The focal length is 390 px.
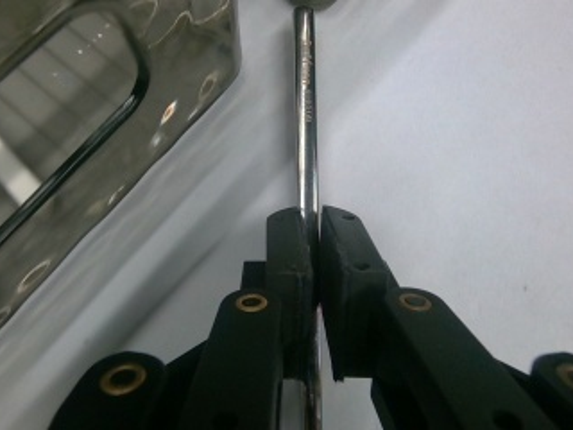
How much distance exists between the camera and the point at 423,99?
0.409 ft

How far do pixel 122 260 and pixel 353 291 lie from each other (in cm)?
6.9

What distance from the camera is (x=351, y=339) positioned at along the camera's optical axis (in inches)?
3.05

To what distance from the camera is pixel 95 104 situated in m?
0.12

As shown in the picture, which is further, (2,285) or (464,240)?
(464,240)

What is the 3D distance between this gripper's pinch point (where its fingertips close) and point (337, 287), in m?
0.04

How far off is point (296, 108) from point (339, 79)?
0.69 inches

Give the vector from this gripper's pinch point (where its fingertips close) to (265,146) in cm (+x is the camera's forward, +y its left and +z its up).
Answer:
(0.5, 1.2, 2.9)

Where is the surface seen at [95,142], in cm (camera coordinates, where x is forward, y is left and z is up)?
(8.6, 4.3, 1.6)

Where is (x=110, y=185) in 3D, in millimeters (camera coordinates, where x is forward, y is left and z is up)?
(103, 48, 8)

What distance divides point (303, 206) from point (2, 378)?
93 millimetres

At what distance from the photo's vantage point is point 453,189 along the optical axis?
11.9 centimetres

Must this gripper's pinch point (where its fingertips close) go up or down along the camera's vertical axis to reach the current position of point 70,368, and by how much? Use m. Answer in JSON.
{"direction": "down", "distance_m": 0.034}

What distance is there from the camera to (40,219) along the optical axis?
0.09 meters

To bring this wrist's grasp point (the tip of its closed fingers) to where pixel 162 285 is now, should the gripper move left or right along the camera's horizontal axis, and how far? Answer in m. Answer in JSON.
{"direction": "left", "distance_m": 0.041}

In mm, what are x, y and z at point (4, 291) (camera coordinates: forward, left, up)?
(94, 70, -19)

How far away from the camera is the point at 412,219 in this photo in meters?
0.12

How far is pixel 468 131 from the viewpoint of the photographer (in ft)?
0.40

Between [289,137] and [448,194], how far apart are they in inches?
2.02

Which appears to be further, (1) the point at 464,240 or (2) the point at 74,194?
(1) the point at 464,240

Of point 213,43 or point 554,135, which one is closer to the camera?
point 213,43

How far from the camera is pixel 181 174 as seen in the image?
11.6 centimetres

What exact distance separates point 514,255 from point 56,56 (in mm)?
154

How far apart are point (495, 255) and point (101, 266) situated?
0.376 feet

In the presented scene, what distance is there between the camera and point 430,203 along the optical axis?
11.8 cm
